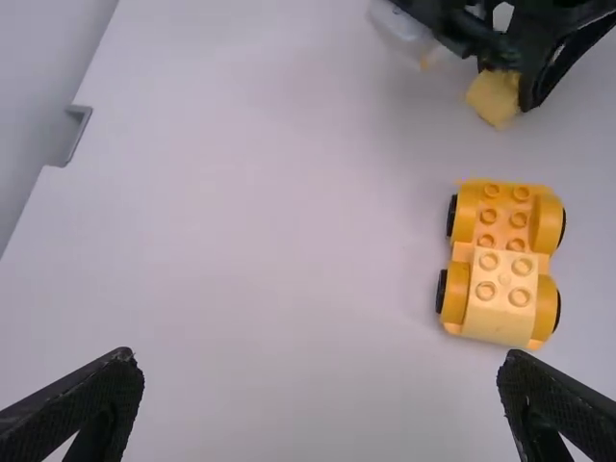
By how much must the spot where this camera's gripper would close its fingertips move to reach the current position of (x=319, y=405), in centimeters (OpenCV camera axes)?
(0.1, 7.3, 14.0)

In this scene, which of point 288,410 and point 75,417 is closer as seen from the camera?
point 75,417

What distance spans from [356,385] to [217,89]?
0.870ft

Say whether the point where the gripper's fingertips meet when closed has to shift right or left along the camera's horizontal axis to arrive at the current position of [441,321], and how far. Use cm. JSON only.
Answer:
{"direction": "right", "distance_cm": 7.1}

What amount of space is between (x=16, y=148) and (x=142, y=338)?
9.31 inches

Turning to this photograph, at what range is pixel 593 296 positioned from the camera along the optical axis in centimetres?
21.5

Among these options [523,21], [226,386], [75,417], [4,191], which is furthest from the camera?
[4,191]

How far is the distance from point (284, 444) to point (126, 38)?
1.314 feet

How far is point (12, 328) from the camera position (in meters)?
0.311

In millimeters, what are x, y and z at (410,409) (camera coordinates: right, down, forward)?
(56, 104, 222)

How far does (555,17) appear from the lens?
0.173 m

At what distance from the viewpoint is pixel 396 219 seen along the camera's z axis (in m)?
0.256

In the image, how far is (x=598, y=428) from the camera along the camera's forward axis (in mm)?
63

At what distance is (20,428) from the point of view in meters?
0.059

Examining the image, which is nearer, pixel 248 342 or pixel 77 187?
pixel 248 342

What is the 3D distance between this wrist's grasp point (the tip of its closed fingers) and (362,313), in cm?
15.3

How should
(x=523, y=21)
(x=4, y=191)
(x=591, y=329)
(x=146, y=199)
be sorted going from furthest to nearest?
1. (x=4, y=191)
2. (x=146, y=199)
3. (x=591, y=329)
4. (x=523, y=21)

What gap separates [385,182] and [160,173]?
0.621ft

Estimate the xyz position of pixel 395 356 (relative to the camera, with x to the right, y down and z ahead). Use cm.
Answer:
(4.9, 7.5, 23.2)

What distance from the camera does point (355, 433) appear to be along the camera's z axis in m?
0.225

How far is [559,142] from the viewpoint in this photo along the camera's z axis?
244mm

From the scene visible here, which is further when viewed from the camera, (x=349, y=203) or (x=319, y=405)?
(x=349, y=203)

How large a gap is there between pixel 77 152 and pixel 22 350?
0.179 m

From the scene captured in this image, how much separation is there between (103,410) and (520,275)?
18.8cm

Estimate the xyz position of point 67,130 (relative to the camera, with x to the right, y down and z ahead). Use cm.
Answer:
(-24.5, -10.3, 36.7)

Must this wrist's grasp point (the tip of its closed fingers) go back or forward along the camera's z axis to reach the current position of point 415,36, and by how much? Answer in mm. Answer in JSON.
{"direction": "forward", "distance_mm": 73}

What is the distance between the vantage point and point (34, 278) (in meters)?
0.321
